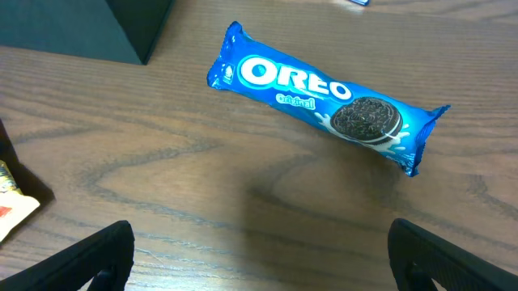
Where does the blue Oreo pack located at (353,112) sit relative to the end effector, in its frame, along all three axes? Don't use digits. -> right: seven centimetres; up: one centimetre; forward: eleven centimetres
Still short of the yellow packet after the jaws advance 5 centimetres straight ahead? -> yep
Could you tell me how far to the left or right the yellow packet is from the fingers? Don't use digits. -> left: seventeen centimetres
